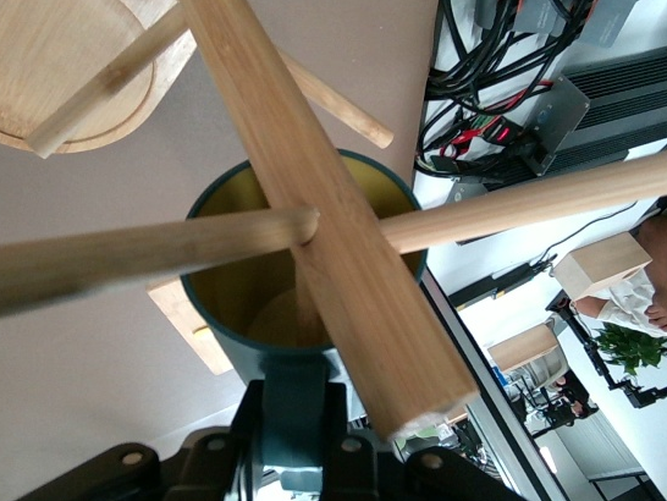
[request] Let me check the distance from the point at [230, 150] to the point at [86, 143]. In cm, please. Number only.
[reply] 11.9
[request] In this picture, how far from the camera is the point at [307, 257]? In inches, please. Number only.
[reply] 4.7
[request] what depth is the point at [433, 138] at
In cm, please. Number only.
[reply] 53.5
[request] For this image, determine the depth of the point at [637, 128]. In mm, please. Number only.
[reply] 608
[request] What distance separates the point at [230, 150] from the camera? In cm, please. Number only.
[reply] 41.6
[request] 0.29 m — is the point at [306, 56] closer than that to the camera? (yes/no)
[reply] no
